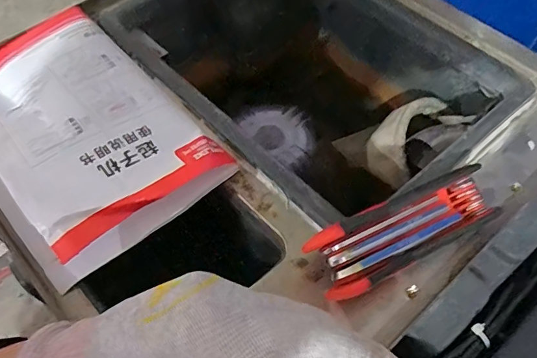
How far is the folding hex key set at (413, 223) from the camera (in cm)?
26.8
